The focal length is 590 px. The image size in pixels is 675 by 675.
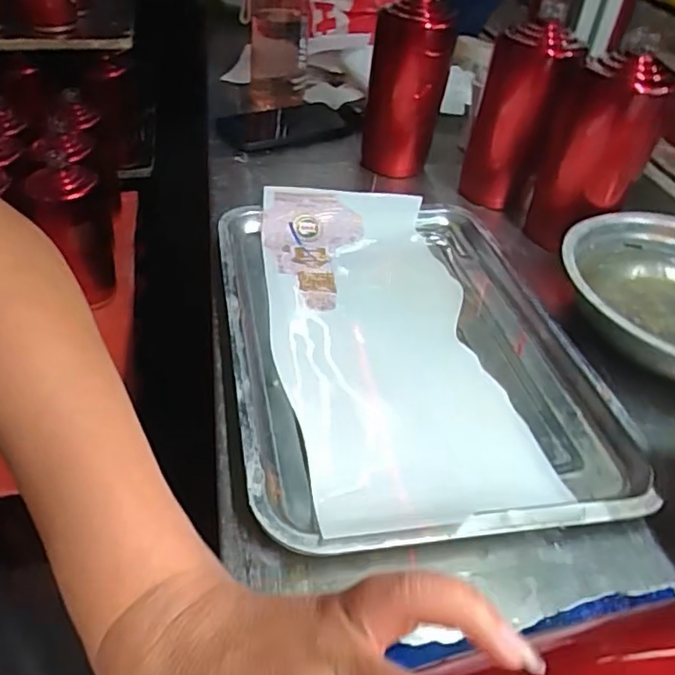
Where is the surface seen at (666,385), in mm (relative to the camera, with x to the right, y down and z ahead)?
(241, 35, 454)

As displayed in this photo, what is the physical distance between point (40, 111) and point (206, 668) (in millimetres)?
962

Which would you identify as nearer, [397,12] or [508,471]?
[508,471]

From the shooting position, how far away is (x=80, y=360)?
25.4cm

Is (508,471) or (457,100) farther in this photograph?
(457,100)

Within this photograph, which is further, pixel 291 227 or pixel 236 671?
pixel 291 227

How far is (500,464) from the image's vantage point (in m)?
0.390

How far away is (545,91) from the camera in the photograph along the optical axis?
579 millimetres

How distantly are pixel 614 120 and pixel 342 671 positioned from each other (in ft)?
1.748

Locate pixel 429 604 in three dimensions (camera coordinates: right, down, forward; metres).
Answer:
(0.027, 0.081, 0.185)

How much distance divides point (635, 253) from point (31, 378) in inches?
20.56

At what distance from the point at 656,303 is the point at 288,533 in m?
0.394

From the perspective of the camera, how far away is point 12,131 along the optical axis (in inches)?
30.65

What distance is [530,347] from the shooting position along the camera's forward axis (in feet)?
1.552

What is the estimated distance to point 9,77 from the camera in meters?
0.878

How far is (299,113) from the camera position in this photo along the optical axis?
0.806 metres

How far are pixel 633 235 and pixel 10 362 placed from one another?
53.0 cm

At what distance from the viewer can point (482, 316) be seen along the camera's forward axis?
19.70 inches

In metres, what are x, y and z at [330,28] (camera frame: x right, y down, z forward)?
(-0.012, -0.498, 0.927)

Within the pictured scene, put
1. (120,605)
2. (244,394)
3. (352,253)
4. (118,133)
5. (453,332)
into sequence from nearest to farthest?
(120,605)
(244,394)
(453,332)
(352,253)
(118,133)

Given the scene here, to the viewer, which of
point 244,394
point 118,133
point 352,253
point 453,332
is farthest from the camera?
point 118,133

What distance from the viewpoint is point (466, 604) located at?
18.4 centimetres

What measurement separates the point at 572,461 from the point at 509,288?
6.80 inches
